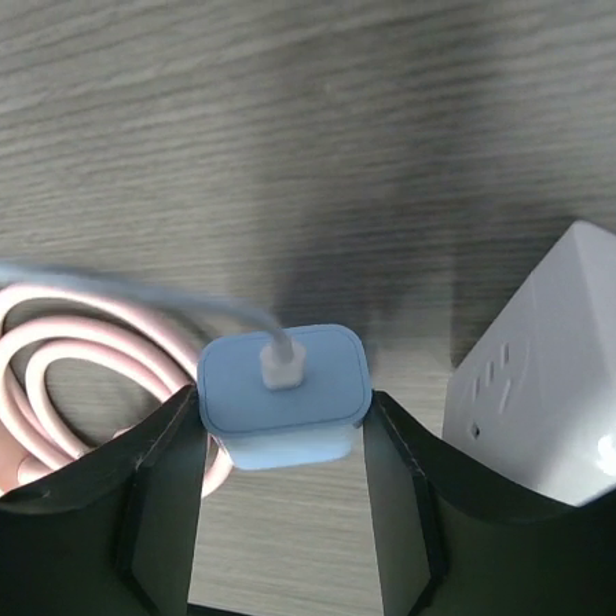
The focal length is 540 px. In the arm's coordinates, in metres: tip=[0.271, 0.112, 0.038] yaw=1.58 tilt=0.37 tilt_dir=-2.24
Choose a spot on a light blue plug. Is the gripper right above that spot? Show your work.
Light blue plug: pixel (310, 422)
Going straight down, the gripper lands at: (287, 394)
Gap right in the picture ≈ 0.011 m
Gap up in the picture ≈ 0.008 m, ignoring height (the point only appears below the landing spot because of the viewpoint)
Picture right, in the arm's axes = (cos(yaw), sin(yaw)) = (cos(1.58), sin(1.58)) = (-0.009, 1.000)
Picture up, in the arm's axes = (-sin(yaw), cos(yaw)) = (-1.000, -0.009)
Move = gap right × picture right + gap up × picture up = 0.011 × (-0.009, 1.000) + 0.008 × (-1.000, -0.009) = (-0.008, 0.011) m
Goal = tip + move = (0.271, 0.112) + (-0.008, 0.011) = (0.263, 0.123) m
Distance to move = √((-0.008)² + 0.011²) = 0.014 m
Lined up (within 0.02 m)? 0.014 < 0.02, so yes
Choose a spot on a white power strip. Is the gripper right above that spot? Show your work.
White power strip: pixel (596, 385)
Going straight down, the gripper lands at: (287, 394)
Gap right in the picture ≈ 0.061 m
Gap up in the picture ≈ 0.046 m
Picture right, in the arm's axes = (cos(yaw), sin(yaw)) = (cos(1.58), sin(1.58)) = (-0.009, 1.000)
Picture up, in the arm's axes = (-sin(yaw), cos(yaw)) = (-1.000, -0.009)
Move = gap right × picture right + gap up × picture up = 0.061 × (-0.009, 1.000) + 0.046 × (-1.000, -0.009) = (-0.047, 0.061) m
Goal = tip + move = (0.271, 0.112) + (-0.047, 0.061) = (0.224, 0.173) m
Distance to move = √((-0.047)² + 0.061²) = 0.077 m
Lined up (within 0.02 m)? 0.077 ≥ 0.02, so no
